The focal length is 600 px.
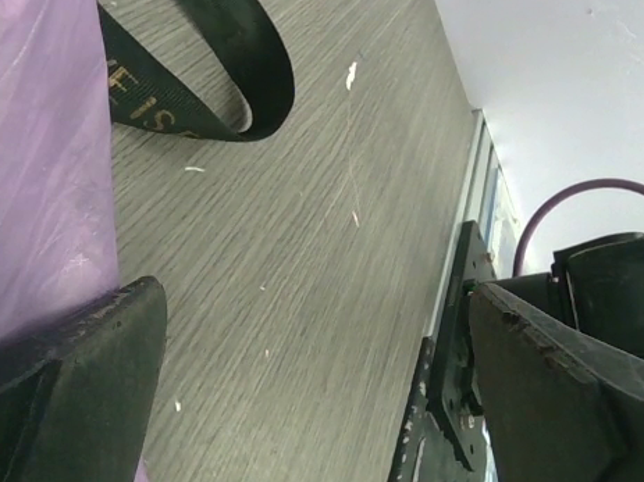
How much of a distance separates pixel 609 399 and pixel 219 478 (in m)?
0.14

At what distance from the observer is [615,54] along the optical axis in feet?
1.89

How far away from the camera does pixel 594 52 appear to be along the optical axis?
58.0 centimetres

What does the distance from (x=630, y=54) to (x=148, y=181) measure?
551 millimetres

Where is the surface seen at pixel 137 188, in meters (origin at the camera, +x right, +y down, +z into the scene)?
(-0.054, -0.016, 0.176)

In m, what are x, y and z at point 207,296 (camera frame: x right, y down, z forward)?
(-0.037, 0.018, 0.195)

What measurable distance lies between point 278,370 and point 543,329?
0.434ft

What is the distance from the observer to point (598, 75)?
0.59 m

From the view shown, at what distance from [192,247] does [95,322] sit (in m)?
0.08

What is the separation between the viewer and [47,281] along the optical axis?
0.431 ft

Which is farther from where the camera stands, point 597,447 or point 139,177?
point 139,177

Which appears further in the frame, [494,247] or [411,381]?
[494,247]

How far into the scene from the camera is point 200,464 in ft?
0.58

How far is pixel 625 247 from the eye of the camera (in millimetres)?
353

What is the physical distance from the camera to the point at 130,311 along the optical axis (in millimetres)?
123

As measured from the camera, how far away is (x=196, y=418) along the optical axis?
0.18 m

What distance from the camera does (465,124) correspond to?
0.58m

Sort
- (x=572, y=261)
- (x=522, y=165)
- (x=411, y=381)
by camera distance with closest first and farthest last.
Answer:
(x=411, y=381), (x=572, y=261), (x=522, y=165)

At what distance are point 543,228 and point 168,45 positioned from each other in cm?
59.3

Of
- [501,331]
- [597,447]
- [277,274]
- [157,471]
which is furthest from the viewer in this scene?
[277,274]

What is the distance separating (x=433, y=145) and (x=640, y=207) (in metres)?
0.33

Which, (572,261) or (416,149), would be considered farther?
(416,149)

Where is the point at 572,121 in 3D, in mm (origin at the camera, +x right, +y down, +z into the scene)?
(264, -126, 626)
